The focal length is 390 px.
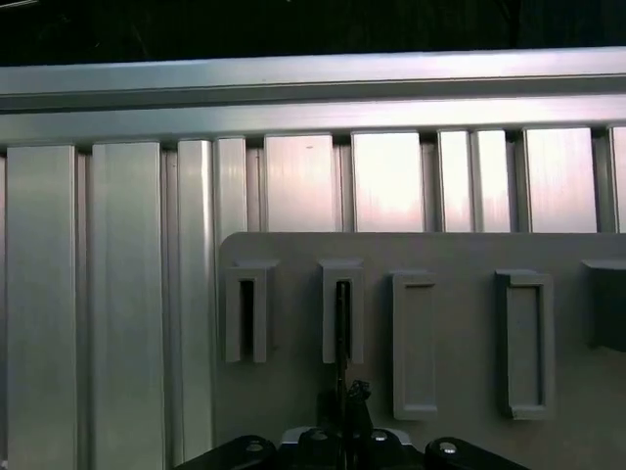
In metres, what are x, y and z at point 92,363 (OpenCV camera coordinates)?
(-0.098, 0.055, 0.171)

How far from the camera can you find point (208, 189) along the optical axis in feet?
0.57

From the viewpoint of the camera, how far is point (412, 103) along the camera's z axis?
0.18m

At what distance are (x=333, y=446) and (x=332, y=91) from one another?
0.469ft

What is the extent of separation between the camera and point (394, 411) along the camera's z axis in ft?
0.50

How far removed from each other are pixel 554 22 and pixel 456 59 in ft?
3.63

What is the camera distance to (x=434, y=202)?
0.578ft

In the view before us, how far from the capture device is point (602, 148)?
7.01 inches

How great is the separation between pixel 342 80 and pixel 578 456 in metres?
0.19

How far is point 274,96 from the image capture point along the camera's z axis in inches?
6.98

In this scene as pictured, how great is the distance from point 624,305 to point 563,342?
2.9 centimetres

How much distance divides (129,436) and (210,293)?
73 millimetres

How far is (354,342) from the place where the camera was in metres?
0.14

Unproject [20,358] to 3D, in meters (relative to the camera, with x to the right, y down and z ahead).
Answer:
(-0.130, 0.053, 0.171)

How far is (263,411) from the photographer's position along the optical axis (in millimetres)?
166

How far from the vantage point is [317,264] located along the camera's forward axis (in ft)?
0.54

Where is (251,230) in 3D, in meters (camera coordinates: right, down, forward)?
(-0.027, -0.004, 0.175)

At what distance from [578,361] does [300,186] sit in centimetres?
14.3
